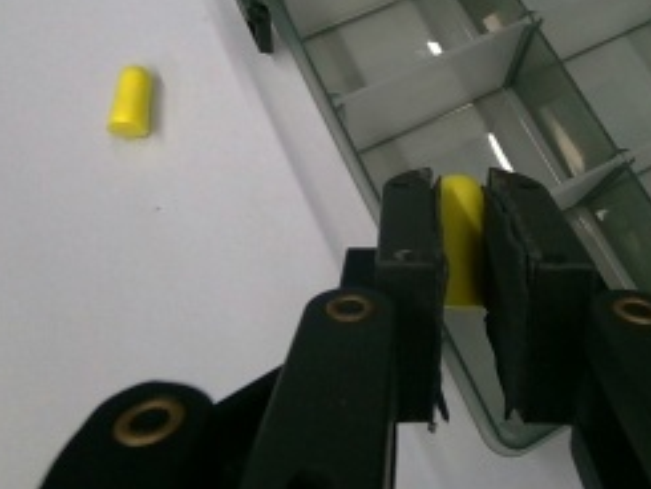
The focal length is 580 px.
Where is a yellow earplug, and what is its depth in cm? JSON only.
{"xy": [128, 118], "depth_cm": 18.9}
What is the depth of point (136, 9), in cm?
21.6
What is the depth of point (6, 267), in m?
0.184
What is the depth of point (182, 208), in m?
0.191
